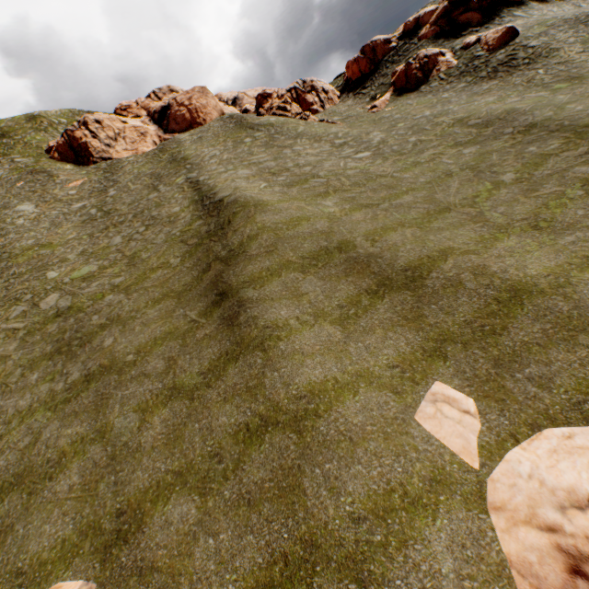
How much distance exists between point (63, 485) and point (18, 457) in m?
3.21

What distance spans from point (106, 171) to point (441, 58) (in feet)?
134

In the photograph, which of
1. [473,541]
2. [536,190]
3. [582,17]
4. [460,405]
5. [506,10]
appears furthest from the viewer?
[506,10]

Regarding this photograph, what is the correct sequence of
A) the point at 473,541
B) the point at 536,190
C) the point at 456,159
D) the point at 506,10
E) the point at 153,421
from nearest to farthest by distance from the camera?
the point at 473,541, the point at 153,421, the point at 536,190, the point at 456,159, the point at 506,10

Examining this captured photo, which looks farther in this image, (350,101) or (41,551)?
(350,101)

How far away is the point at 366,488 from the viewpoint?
6.80 meters

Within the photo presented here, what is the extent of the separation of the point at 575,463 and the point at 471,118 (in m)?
24.9

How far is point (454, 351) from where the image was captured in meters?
9.21

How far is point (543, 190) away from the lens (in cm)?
1378

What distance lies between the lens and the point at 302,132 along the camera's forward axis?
102 feet

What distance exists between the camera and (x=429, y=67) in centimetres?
3316

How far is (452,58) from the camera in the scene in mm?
32156

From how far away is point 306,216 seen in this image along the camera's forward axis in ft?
54.0

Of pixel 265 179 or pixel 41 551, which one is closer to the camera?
pixel 41 551

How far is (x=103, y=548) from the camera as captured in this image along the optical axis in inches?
313

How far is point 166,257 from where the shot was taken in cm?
1869

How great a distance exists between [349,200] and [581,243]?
10903mm

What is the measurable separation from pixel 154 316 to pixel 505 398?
1448 cm

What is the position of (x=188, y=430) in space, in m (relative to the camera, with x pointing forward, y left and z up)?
(9.50, 3.43, -4.38)

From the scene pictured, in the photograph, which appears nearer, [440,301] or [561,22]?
[440,301]

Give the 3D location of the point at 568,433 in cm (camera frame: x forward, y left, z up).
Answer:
(683, -635, -321)

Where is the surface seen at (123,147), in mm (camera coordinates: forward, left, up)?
(40250, 23332, 20062)

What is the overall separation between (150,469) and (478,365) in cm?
1035
